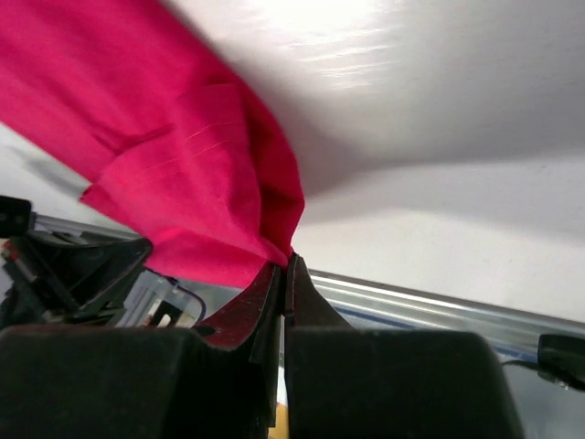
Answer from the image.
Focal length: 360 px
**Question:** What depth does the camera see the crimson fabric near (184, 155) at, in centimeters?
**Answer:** The crimson fabric near (184, 155) has a depth from the camera of 17.3cm.

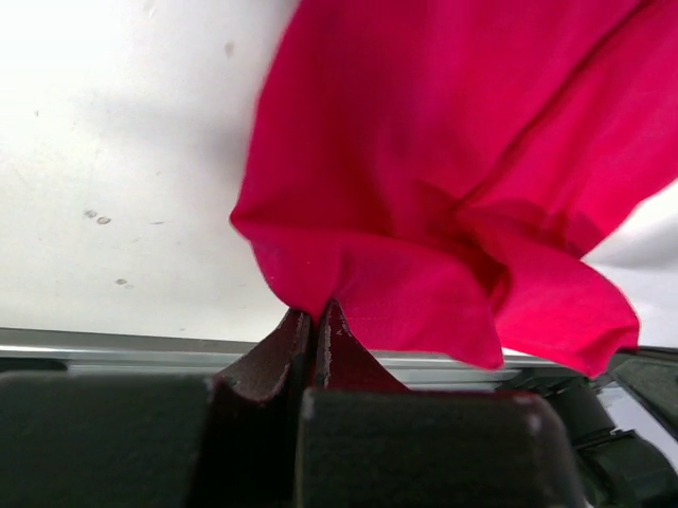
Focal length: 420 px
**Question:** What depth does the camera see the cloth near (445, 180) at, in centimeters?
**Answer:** The cloth near (445, 180) has a depth from the camera of 18.4cm.

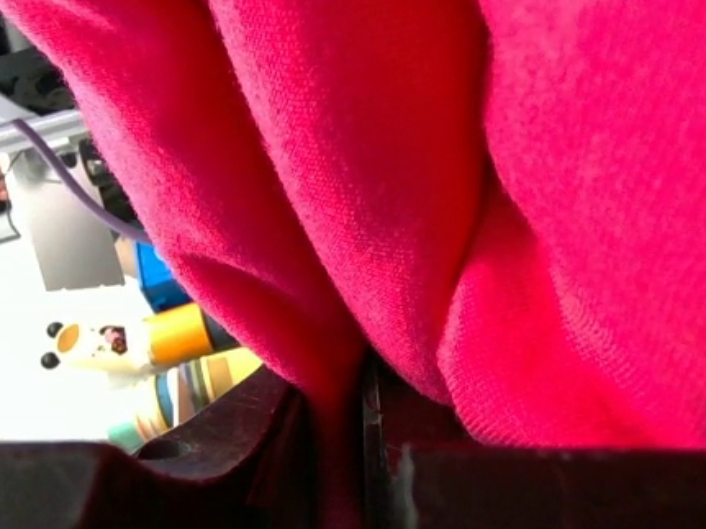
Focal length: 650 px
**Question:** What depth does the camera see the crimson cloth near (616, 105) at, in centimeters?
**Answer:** The crimson cloth near (616, 105) has a depth from the camera of 4.8cm.

